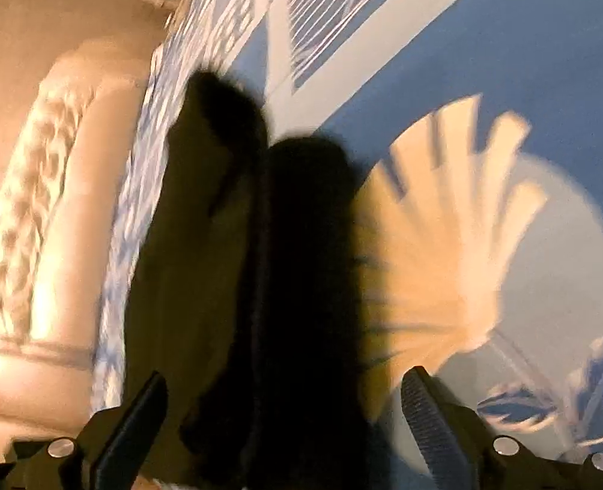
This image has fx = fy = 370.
- What is the depth value of the spot at pixel column 117, row 238?
- 116.6 cm
- Of the spot at pixel column 585, row 417 and the spot at pixel column 339, row 198, which sits deeper in the scene?
- The spot at pixel column 339, row 198
- The spot at pixel column 360, row 377 — depth?
- 14.4 cm
- how far is the spot at pixel column 360, row 377 from the spot at pixel column 53, row 288 in real life
- 128.7 cm
- Distance of the spot at pixel column 53, row 288 from camera < 300 cm? (yes/no)
- Yes
- I need to know if the spot at pixel column 115, row 133 is closer than 90 cm to the camera. (yes/no)
- No
- is the camera less than 10 cm away from the spot at pixel column 373, row 33
(yes/no)
- No
